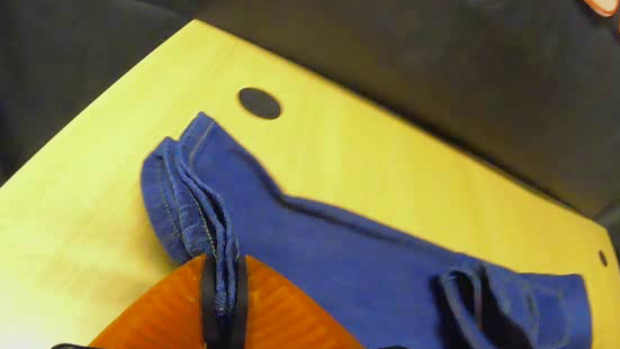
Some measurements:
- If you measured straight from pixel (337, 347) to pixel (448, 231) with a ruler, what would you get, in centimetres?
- About 30.7 centimetres
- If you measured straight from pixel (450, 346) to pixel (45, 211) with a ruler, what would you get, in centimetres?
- About 30.1 centimetres
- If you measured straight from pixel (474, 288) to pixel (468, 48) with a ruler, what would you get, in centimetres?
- About 30.7 centimetres
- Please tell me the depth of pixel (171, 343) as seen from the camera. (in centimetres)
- About 8.6 centimetres
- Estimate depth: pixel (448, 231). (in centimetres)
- About 36.6 centimetres
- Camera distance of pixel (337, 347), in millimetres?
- About 93 millimetres
